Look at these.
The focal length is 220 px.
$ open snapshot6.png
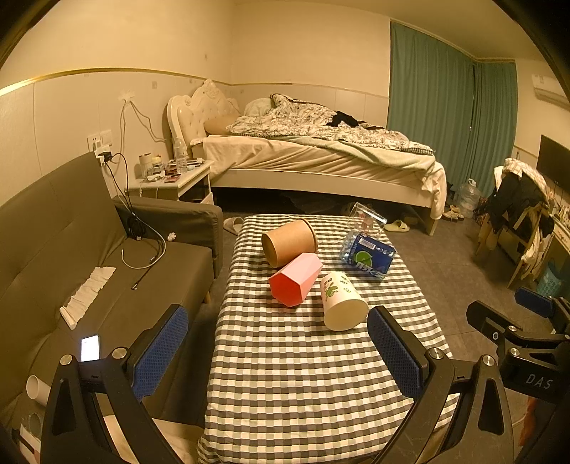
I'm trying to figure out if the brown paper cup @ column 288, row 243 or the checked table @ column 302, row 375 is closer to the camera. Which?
The checked table.
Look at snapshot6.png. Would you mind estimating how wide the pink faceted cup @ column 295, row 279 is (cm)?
6 cm.
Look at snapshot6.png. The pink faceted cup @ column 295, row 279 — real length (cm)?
11 cm.
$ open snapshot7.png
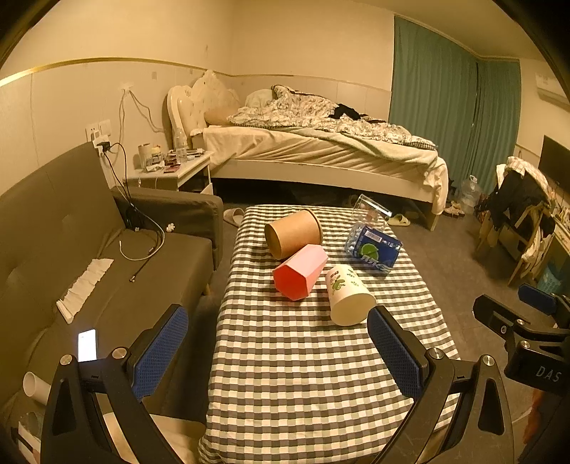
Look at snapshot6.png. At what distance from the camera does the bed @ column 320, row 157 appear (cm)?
137 cm.
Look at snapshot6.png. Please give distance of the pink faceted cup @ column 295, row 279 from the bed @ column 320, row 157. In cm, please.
124 cm.
